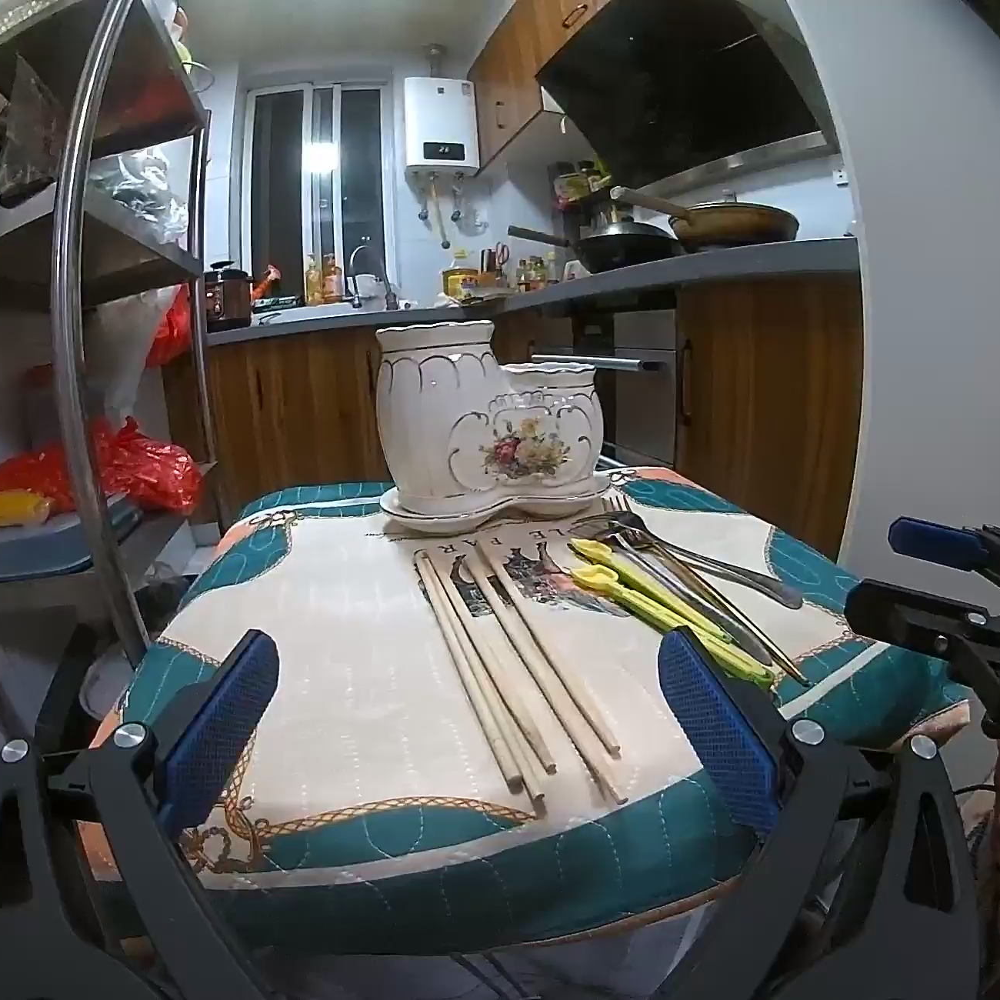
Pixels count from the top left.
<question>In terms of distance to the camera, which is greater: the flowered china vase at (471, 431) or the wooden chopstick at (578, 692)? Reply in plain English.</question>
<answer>As for the flowered china vase at (471, 431) and the wooden chopstick at (578, 692), the farther away is the flowered china vase.</answer>
